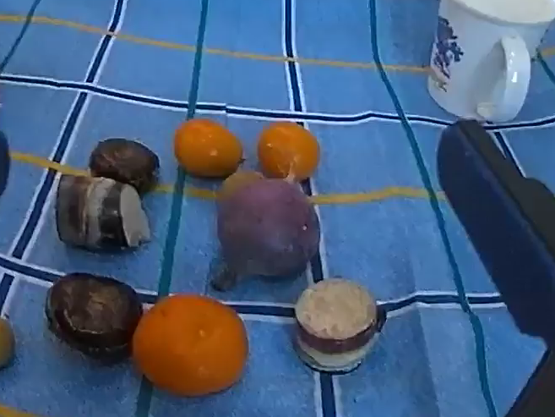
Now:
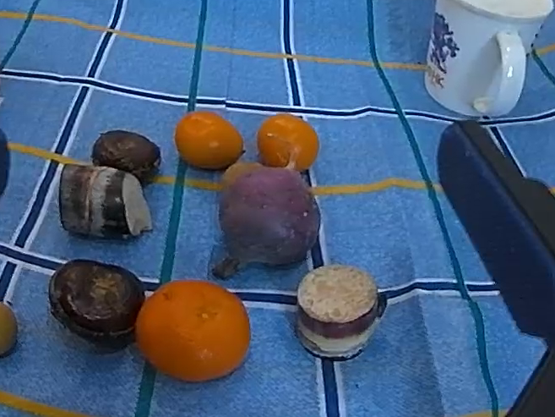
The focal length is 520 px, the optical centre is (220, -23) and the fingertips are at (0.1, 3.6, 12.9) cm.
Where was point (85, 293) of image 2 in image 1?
[82, 308]
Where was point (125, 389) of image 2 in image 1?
[122, 404]
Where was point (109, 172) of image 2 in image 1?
[106, 183]
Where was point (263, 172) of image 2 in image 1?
[262, 183]
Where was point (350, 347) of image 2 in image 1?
[348, 361]
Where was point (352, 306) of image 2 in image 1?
[350, 322]
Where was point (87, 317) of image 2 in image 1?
[83, 332]
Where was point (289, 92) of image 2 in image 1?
[290, 97]
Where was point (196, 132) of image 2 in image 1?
[195, 140]
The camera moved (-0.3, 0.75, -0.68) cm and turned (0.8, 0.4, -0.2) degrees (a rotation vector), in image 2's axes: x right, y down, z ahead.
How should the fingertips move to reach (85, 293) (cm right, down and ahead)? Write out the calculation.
Same point in image 1: (82, 308)
Lens distortion: too large to triangulate
Depth ≈ 18.4 cm
Right of the camera ≈ -5.7 cm
Down from the camera ≈ 13.3 cm
From the fingertips = (right, down, depth) - fingertips = (-5.7, 13.3, 18.4) - (0.1, 3.6, 12.9) = (-5.8, 9.7, 5.5) cm
Is that point where the fingertips would close? no
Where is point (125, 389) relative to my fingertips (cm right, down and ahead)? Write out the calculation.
Same point in image 1: (122, 404)
Lens distortion: too large to triangulate
Depth ≈ 16.3 cm
Right of the camera ≈ -3.9 cm
Down from the camera ≈ 17.1 cm
From the fingertips = (right, down, depth) - fingertips = (-3.9, 17.1, 16.3) - (0.1, 3.6, 12.9) = (-4.0, 13.5, 3.4) cm
Is that point where the fingertips would close? no
